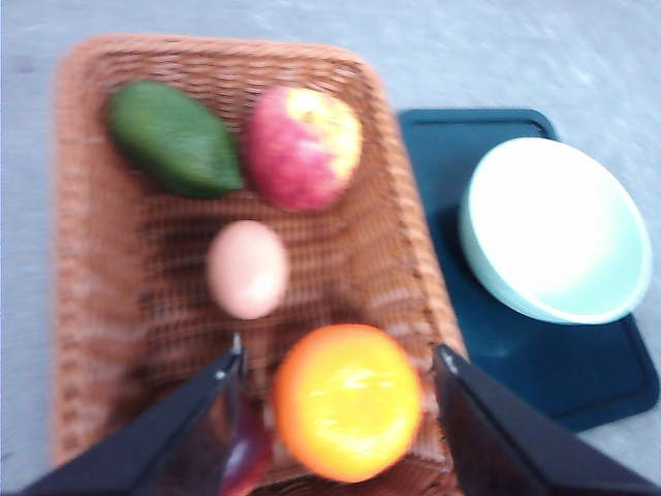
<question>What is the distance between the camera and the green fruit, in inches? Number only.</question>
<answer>10.4</answer>
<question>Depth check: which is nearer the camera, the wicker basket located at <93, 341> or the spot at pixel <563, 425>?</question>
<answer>wicker basket located at <93, 341></answer>
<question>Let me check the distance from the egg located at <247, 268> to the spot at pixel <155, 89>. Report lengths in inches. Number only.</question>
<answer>4.5</answer>
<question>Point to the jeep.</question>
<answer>Not in view</answer>
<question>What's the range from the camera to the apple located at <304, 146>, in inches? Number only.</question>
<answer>10.5</answer>
